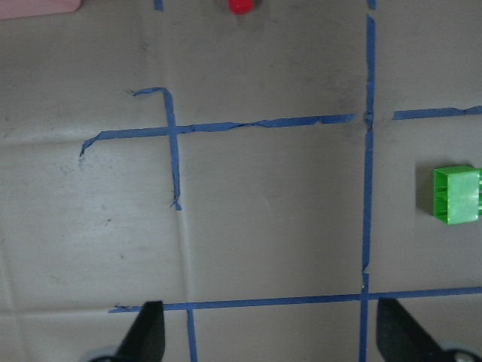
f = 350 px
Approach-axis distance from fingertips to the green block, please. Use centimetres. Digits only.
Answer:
25.1
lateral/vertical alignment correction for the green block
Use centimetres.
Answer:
right: 23.5, up: 2.6
